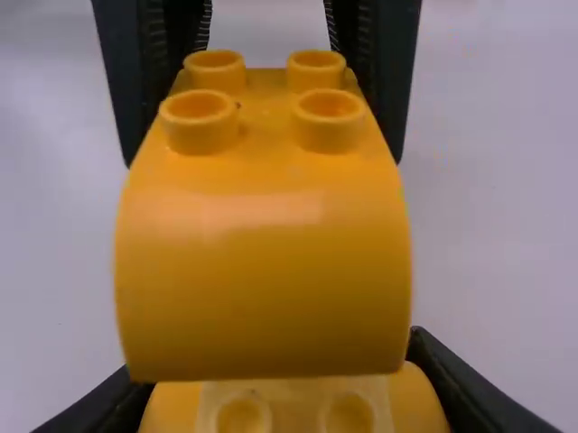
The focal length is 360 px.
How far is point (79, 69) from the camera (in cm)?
23.9
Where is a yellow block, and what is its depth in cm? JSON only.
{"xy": [262, 265], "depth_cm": 4.2}
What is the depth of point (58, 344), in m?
0.11
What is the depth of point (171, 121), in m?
0.04
